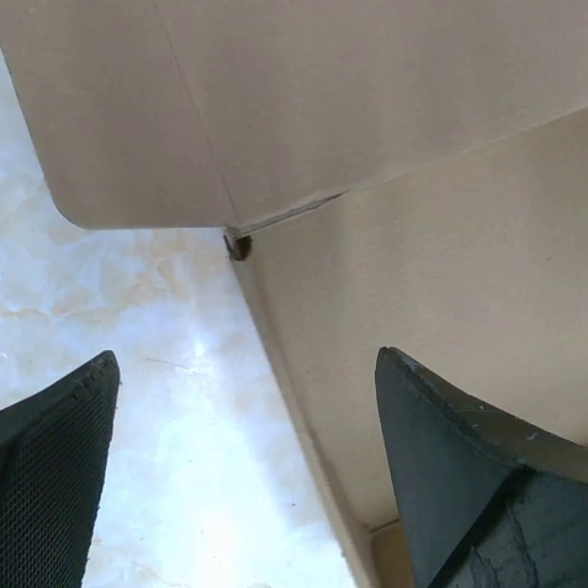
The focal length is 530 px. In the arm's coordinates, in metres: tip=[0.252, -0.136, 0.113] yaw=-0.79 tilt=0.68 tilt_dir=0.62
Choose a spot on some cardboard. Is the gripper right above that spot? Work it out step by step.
Cardboard: at (508, 244)
Where the gripper would land: (223, 292)
Gap right in the picture ~ 0.139 m
Gap up in the picture ~ 0.021 m
Picture right, in the arm's axes = (cos(yaw), sin(yaw)) = (cos(-0.79), sin(-0.79)) = (0.704, -0.710)
Picture up, in the arm's axes = (-sin(yaw), cos(yaw)) = (0.710, 0.704)
Move = gap right * picture right + gap up * picture up = 0.139 * (0.704, -0.710) + 0.021 * (0.710, 0.704) = (0.113, -0.084) m
Target = tip + move = (0.252, -0.136) + (0.113, -0.084) = (0.365, -0.220) m
Length of the move = sqrt(0.113**2 + (-0.084)**2) = 0.141 m
Lined up (within 0.02 m)? 0.141 >= 0.02, so no
